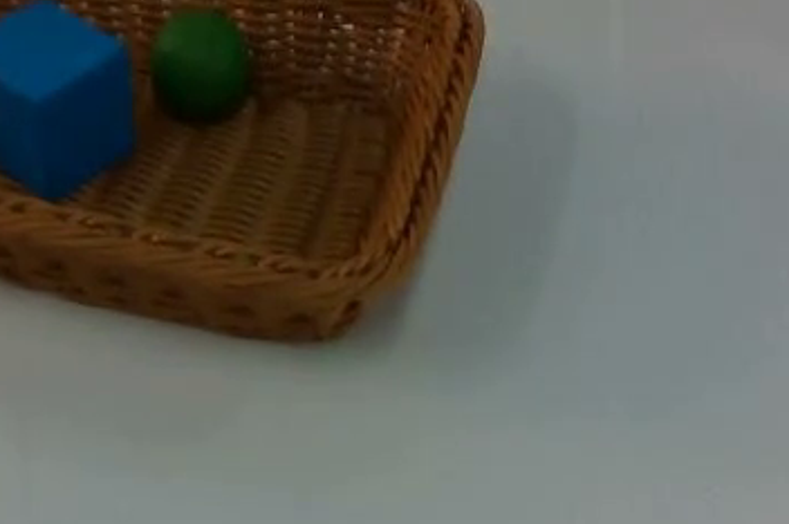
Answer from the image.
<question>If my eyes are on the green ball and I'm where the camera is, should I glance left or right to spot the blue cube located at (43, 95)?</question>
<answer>Left</answer>
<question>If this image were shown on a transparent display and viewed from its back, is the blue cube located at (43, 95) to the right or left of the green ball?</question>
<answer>Right</answer>
